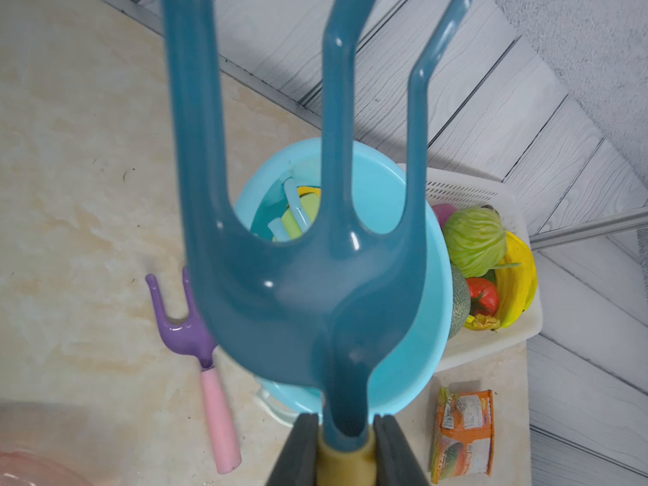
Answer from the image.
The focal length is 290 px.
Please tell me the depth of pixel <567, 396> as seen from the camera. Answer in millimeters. The depth is 595 millimeters.
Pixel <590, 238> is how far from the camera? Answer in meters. Somewhere near 0.622 meters.
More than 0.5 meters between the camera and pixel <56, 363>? no
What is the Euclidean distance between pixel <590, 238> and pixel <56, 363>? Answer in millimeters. It comes to 926 millimeters.
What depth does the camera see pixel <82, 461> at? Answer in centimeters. Depth: 25.5 centimeters.
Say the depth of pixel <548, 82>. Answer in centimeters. Estimated at 39.8 centimeters.
